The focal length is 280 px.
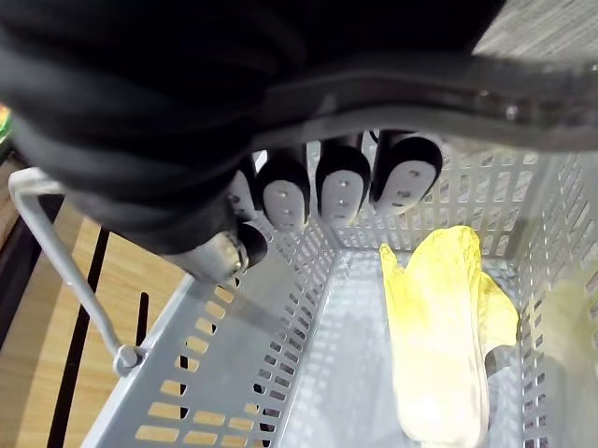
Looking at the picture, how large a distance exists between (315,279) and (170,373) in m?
0.205

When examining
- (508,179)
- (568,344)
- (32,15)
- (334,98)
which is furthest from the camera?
(508,179)

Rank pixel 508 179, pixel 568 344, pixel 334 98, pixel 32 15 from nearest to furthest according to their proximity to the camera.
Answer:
pixel 32 15 → pixel 334 98 → pixel 568 344 → pixel 508 179

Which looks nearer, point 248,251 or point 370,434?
point 248,251

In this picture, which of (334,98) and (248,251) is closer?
(334,98)

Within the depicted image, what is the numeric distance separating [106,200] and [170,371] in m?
0.118

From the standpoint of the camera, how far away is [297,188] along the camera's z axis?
0.274ft

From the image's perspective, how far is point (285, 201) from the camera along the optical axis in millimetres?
89

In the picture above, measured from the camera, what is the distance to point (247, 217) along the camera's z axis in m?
0.093

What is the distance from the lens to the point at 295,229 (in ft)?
0.338

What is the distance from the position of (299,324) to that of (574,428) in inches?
8.48

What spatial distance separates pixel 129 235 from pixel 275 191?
0.040 metres

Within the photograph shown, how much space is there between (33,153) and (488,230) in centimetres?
30.9

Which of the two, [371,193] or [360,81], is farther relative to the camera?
[371,193]

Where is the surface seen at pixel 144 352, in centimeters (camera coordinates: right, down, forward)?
(-6.9, 5.5, 13.2)

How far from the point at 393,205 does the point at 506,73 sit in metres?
0.049

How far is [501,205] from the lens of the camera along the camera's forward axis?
237 millimetres

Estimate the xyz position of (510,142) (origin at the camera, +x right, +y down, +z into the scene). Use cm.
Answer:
(5.0, -2.1, 6.4)

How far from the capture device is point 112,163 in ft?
0.173

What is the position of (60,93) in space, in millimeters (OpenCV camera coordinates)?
(-35, -21, 42)

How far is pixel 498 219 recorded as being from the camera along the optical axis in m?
0.247

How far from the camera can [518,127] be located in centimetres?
6.0

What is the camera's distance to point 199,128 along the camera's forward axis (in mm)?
55
